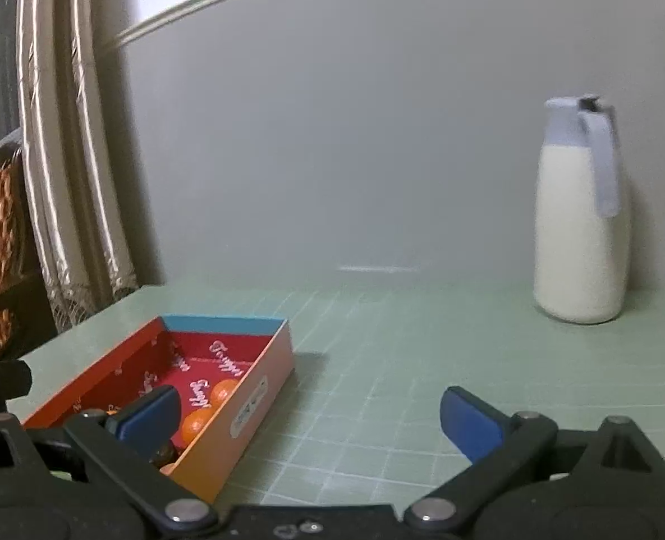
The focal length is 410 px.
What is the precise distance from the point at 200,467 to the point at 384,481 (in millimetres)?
135

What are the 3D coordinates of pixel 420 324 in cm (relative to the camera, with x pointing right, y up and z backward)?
(11.5, -6.9, -53.2)

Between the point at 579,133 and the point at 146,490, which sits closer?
the point at 146,490

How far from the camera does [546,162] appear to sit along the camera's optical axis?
45.5 cm

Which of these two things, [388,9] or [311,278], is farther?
[311,278]

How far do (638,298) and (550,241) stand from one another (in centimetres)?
20.0

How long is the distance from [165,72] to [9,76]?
45.77 inches

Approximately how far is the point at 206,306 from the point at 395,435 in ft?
1.441

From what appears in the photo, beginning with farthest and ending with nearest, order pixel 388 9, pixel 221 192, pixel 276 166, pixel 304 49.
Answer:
1. pixel 221 192
2. pixel 276 166
3. pixel 304 49
4. pixel 388 9

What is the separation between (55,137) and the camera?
712 mm

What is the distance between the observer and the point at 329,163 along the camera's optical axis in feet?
2.204

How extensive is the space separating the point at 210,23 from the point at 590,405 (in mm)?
829

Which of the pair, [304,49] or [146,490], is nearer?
[146,490]

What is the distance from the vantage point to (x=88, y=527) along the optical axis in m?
0.047

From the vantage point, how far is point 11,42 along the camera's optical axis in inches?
46.03

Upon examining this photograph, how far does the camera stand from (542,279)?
494 mm

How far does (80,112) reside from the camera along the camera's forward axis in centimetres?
72.9

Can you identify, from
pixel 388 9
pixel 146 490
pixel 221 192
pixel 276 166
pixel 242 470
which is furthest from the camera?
pixel 221 192

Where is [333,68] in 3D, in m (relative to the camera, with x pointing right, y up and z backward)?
(0.005, 0.325, -0.619)

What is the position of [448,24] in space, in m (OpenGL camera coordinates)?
(0.177, 0.369, -0.534)

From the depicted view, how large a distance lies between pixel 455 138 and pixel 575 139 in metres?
0.205

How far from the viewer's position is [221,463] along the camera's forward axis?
0.289 m

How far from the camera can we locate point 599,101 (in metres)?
0.391
